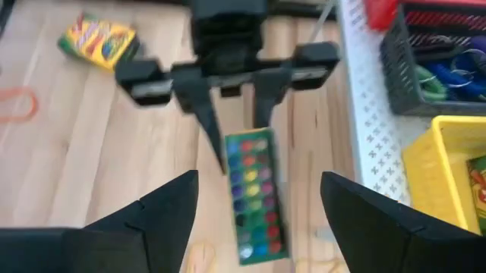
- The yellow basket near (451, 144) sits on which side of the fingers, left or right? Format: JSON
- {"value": "right"}
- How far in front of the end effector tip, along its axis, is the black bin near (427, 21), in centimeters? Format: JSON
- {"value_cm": 18.7}
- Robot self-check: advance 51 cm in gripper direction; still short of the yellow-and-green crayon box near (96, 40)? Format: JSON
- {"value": false}
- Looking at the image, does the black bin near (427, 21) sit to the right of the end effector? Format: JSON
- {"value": true}
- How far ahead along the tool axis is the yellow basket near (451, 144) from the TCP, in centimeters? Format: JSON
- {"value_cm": 10.8}
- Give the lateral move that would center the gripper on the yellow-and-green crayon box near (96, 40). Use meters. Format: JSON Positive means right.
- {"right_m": -0.235}
